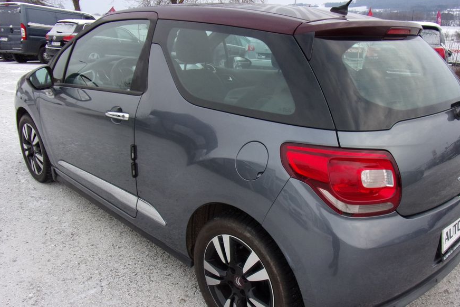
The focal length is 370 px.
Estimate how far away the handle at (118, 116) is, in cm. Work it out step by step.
Edge pixels: (105, 113), (129, 117)
Actual size ≈ 12.5 cm
Apparent size = √((129 - 105)² + (117 - 113)²) = 24 px
Distance = focal length × actual size / apparent size = 370 × 12.5 / 24 = 192.7 cm
